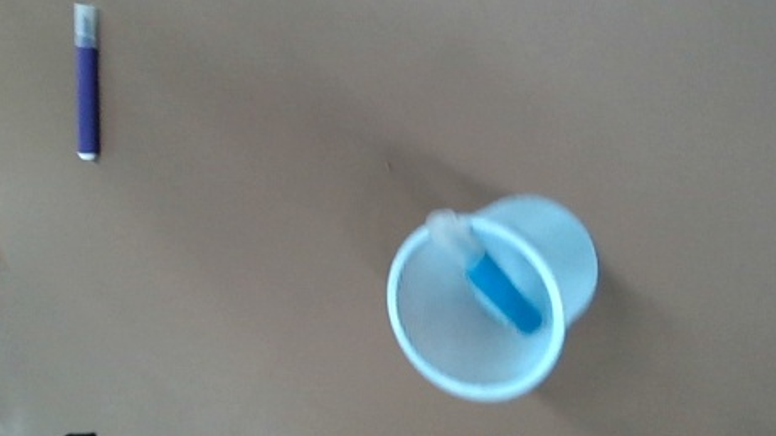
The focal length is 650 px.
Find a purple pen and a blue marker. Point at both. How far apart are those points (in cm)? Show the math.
Purple pen: at (85, 12), depth ~ 54.9 cm
Blue marker: at (450, 231), depth ~ 30.4 cm
Offset across the image ~ 32.2 cm
Depth offset = 54.9 - 30.4 = 24.5 cm
Distance = sqrt(offset across the image**2 + depth offset**2) = sqrt(32.2**2 + 24.5**2) = 40.5 cm
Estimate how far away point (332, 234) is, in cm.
46.4
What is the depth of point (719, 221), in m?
0.335
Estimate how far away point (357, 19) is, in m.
0.425
